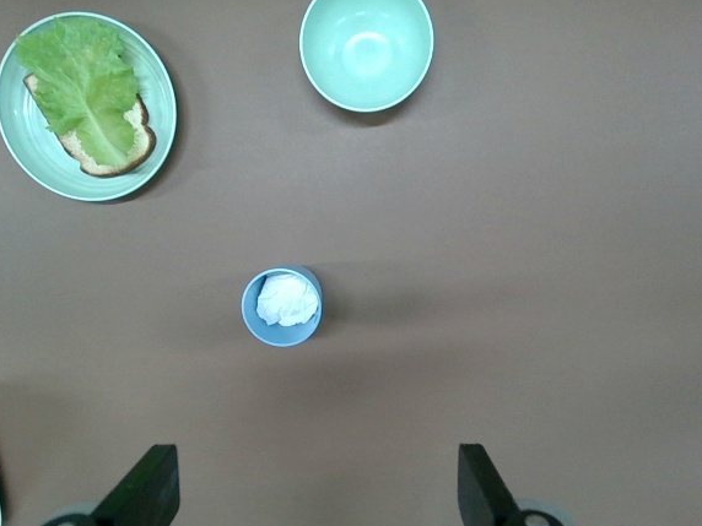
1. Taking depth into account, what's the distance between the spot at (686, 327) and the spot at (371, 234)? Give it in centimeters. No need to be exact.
40cm
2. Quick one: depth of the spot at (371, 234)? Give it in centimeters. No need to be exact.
56cm
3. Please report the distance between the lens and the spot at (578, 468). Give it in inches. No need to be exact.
23in
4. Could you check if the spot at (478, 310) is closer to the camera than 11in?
no
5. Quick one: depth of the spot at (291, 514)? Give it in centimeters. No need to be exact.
61cm
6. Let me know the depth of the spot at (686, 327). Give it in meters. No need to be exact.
0.56m
